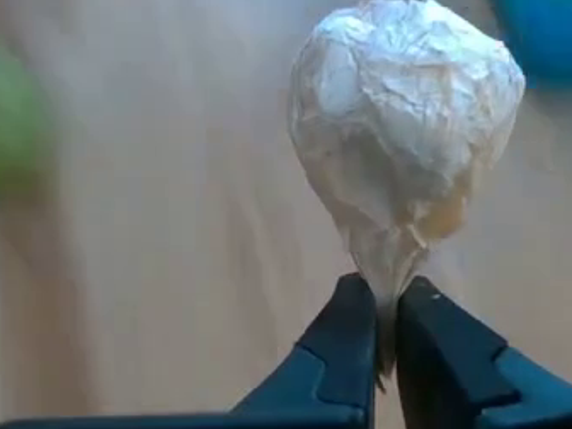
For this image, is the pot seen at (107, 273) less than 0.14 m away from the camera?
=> I can't find the pot in this picture.
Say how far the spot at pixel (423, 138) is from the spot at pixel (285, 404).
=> 0.044 m
